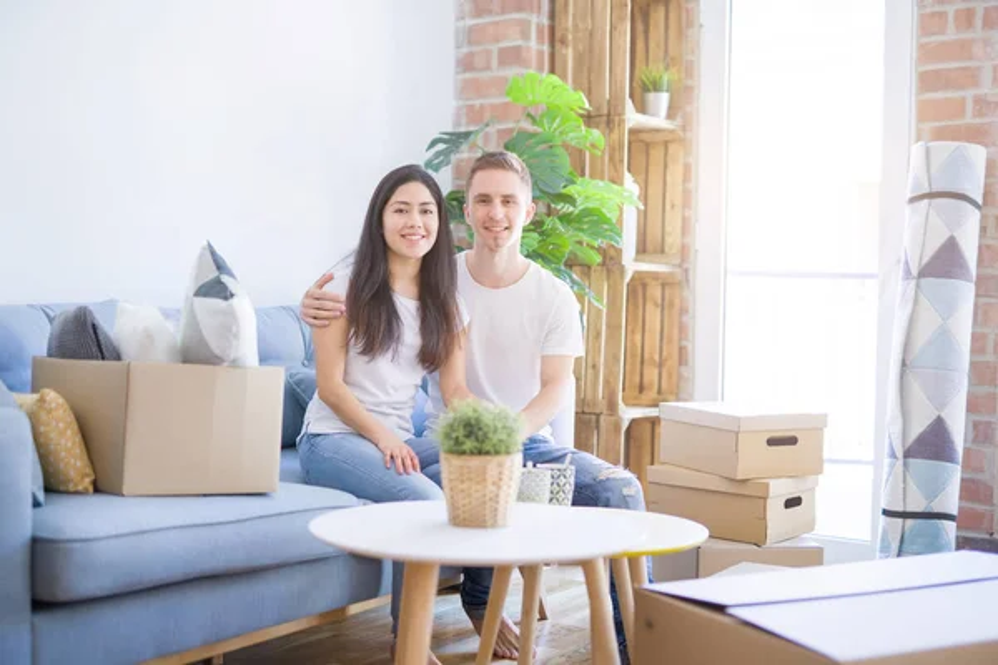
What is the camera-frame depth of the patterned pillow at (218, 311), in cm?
223.6
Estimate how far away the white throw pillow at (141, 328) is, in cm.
227.9
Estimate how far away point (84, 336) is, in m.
2.293
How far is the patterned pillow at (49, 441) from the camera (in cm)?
215.4
